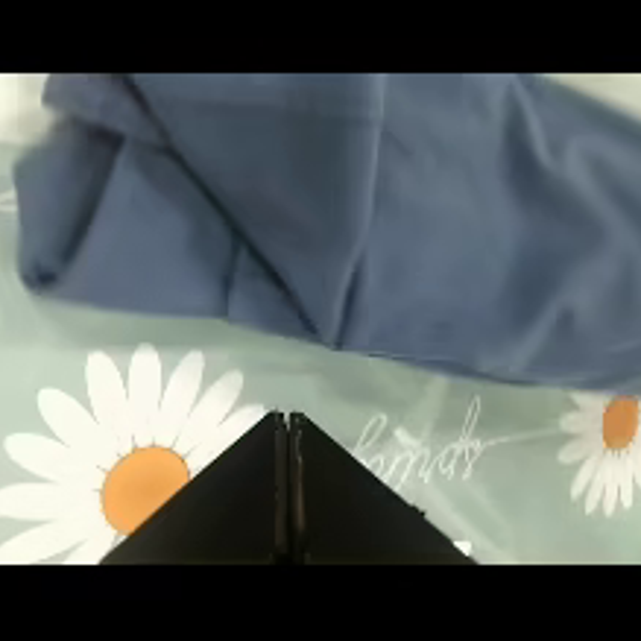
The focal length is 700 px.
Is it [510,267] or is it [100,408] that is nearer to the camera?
[100,408]

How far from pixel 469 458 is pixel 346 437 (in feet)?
0.278

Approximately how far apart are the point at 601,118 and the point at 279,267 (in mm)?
227

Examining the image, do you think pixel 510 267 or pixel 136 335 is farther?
pixel 510 267

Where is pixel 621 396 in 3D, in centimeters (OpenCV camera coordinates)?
(19.1, 4.8, 45.1)

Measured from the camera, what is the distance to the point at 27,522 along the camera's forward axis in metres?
0.258

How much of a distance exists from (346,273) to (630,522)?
291 mm

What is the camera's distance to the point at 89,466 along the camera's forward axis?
269 mm

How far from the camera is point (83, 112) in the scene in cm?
25.5

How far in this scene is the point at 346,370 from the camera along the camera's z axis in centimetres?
33.1

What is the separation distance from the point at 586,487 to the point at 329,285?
0.236m

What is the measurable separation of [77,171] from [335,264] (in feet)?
0.386

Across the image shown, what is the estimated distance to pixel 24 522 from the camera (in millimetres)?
257

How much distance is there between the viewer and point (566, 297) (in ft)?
1.293

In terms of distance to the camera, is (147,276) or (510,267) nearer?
(147,276)

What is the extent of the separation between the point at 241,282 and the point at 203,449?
7.2cm

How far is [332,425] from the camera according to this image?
1.082 feet

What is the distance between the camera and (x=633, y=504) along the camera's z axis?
0.472m

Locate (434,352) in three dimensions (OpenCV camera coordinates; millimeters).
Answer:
(58, 16, 358)

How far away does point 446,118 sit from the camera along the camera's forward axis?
0.349m

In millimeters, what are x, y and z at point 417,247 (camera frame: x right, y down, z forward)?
(47, -36, 344)
